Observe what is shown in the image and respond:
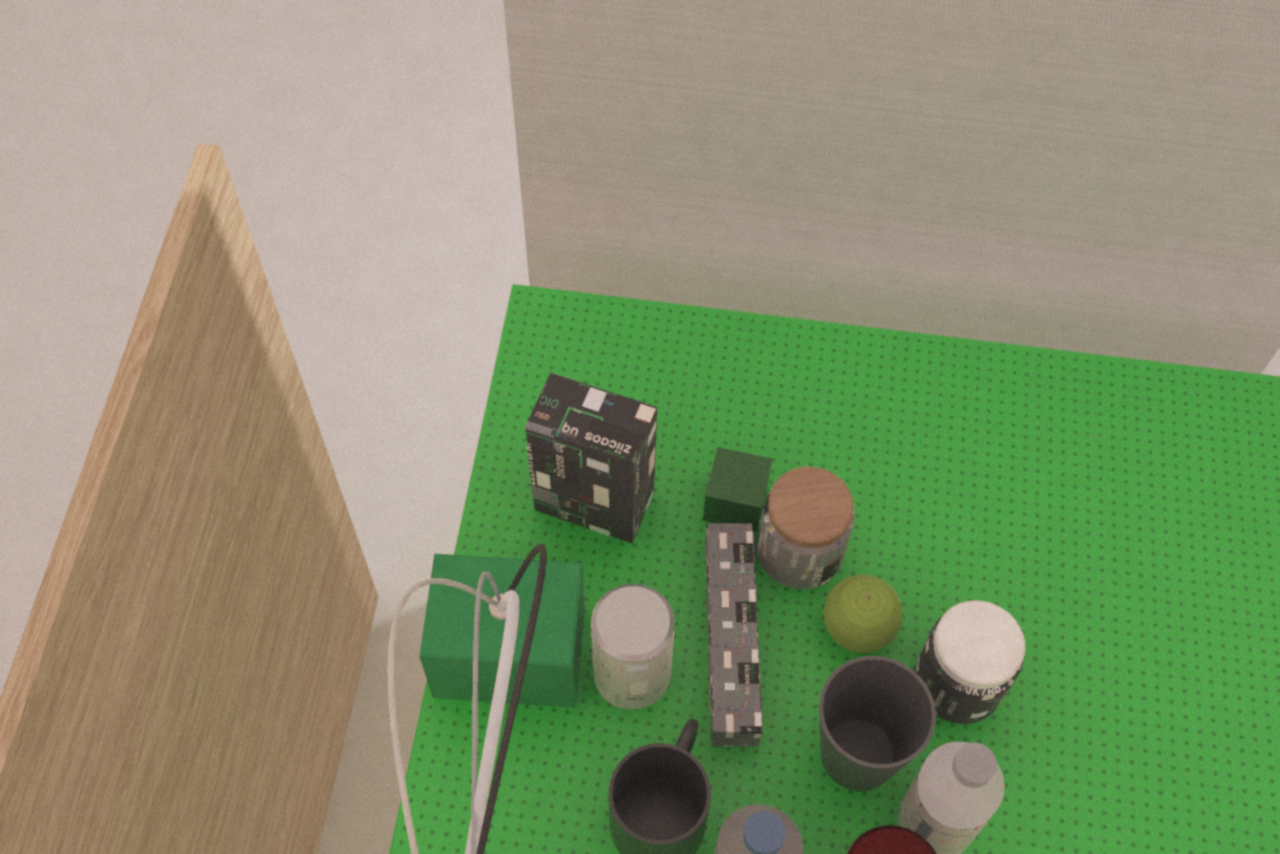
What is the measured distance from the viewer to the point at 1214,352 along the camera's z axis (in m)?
1.637

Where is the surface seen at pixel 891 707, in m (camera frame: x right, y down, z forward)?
(0.206, 0.229, 1.254)

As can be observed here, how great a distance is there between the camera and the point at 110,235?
264.0 centimetres

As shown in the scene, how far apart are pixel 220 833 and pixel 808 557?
781 millimetres

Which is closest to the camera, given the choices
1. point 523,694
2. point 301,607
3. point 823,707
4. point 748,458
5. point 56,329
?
point 823,707

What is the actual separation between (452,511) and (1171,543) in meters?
1.270

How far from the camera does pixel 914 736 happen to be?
1.222 m

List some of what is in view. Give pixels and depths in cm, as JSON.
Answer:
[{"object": "can", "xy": [632, 646], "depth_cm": 119.7}, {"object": "mug", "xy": [660, 798], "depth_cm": 125.7}]

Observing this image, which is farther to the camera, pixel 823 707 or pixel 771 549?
pixel 771 549

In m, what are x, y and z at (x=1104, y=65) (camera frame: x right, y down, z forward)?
(0.393, -0.306, 1.297)

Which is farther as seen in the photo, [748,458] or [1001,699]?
[748,458]

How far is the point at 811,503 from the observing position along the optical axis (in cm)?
128.6

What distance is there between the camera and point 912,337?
1.484 metres

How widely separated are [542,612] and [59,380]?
155.2 centimetres

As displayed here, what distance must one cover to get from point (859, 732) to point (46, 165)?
6.624ft

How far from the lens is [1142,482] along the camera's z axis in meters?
1.410

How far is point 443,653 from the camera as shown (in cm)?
121.2

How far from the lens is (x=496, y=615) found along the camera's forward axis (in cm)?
122.3
